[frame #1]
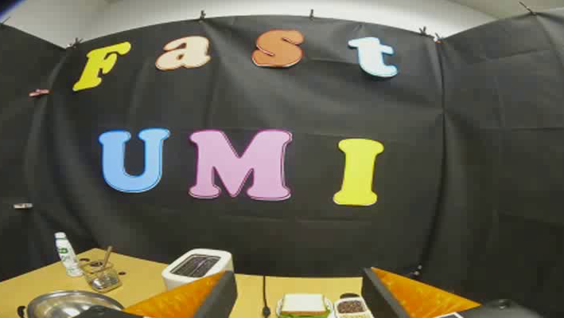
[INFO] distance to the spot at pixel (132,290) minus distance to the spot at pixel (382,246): -30.3 centimeters.
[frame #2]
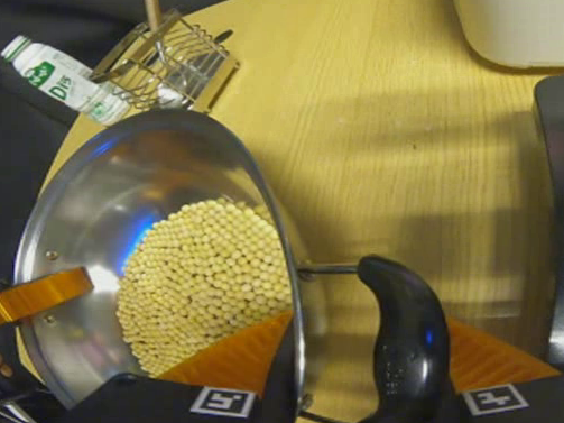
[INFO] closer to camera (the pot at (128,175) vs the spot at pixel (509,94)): The spot at pixel (509,94).
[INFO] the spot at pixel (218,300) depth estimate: 21.2 centimeters.
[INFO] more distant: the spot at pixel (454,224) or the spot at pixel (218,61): The spot at pixel (218,61).
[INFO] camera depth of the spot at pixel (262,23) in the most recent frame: 36.4 centimeters.
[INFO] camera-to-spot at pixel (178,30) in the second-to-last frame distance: 90.1 centimeters.
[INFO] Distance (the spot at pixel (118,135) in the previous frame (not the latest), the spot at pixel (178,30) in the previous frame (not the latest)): 62.3 centimeters.
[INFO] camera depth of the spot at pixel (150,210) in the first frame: 88.7 centimeters.
